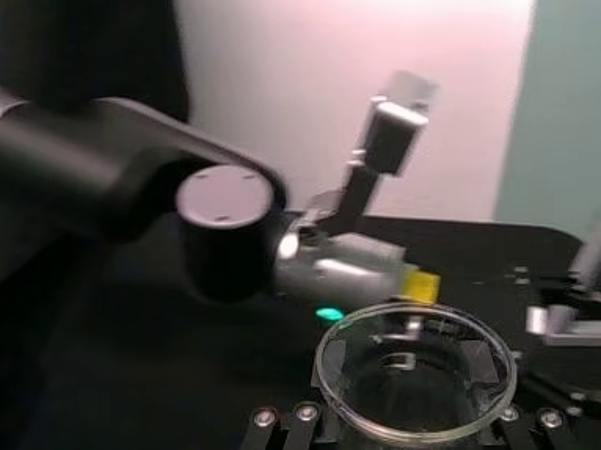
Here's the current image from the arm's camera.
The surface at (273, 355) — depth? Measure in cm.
54.4 cm
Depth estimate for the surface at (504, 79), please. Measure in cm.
103.8 cm
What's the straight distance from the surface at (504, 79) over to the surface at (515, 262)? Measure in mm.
435 mm
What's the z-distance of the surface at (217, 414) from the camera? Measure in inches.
18.7 in
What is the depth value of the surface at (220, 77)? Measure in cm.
103.1 cm
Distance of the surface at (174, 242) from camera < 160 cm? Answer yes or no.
yes
